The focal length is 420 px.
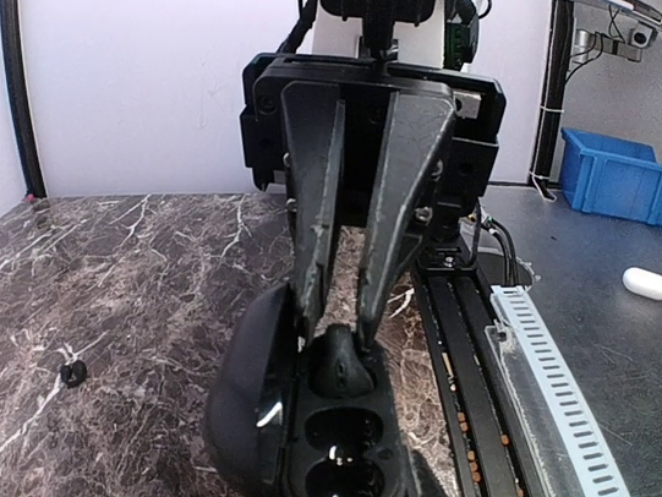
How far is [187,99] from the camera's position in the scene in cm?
67.5

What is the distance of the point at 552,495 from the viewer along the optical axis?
22.1cm

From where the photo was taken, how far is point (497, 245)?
523mm

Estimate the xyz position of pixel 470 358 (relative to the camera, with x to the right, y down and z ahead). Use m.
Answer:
(0.124, 0.097, 0.351)

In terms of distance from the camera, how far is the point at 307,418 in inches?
3.28

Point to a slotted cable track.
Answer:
(543, 370)

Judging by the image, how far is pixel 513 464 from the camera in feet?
0.847

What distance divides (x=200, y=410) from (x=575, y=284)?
427 mm

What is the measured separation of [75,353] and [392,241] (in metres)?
0.363

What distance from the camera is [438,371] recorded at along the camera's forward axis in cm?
33.9

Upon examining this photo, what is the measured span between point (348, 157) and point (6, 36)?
2.771 ft

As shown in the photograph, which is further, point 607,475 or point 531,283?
point 531,283

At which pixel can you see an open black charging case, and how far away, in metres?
(335,438), 0.085 metres

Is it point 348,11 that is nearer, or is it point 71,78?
point 348,11

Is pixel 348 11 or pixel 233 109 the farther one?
pixel 233 109

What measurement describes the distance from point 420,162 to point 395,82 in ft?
0.113

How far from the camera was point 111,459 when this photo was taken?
24.9cm

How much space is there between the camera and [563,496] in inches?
8.66

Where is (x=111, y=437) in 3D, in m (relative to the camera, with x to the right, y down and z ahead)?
(-0.166, 0.143, 0.266)

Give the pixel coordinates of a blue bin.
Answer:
(621, 173)
